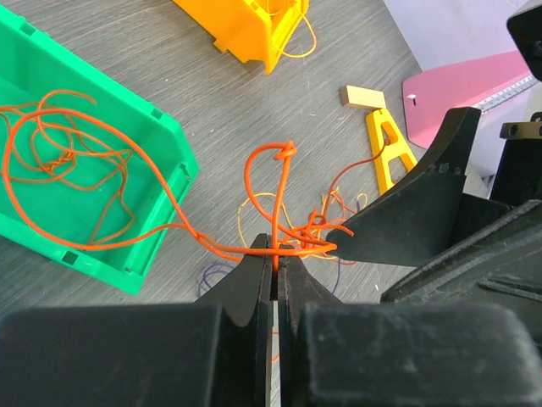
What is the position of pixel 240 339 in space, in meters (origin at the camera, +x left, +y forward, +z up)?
(0.003, 0.043, -0.016)

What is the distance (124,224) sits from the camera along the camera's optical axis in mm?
311

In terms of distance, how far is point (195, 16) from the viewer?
1.254 feet

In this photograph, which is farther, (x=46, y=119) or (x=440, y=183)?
(x=46, y=119)

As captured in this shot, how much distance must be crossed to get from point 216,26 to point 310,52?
14.6 centimetres

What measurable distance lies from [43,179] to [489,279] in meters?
0.302

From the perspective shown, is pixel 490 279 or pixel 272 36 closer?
pixel 490 279

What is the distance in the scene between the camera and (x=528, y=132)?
182 millimetres

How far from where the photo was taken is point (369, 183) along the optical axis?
1.622 ft

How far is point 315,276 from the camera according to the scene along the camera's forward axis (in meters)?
0.415

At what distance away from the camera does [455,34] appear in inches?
23.60

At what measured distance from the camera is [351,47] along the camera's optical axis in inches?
20.63

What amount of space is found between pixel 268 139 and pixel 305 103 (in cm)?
8.0

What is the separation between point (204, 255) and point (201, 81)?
178mm

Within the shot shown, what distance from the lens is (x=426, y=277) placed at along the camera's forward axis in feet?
0.412

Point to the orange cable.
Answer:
[279, 181]

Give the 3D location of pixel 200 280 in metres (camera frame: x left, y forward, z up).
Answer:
(0.065, 0.341, -0.071)

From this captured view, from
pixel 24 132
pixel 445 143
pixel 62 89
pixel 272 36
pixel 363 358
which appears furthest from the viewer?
pixel 272 36
